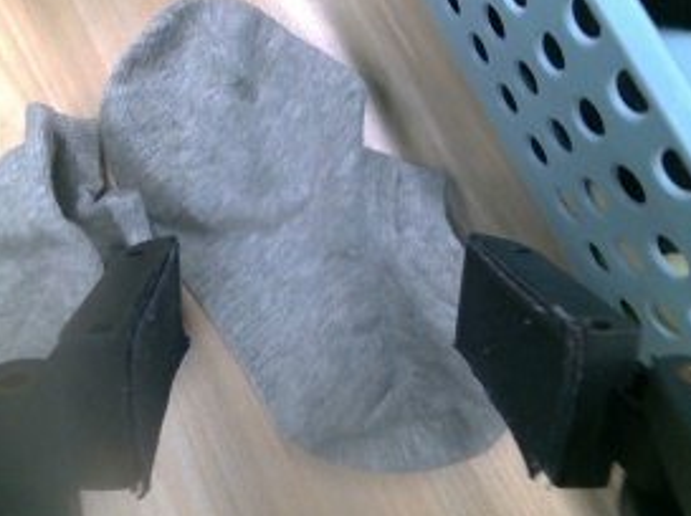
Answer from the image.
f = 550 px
* **width (the grey sock at (322, 251)) (millimetres):** 75
* **the grey sock at (322, 251) z-depth (millimetres):** 154
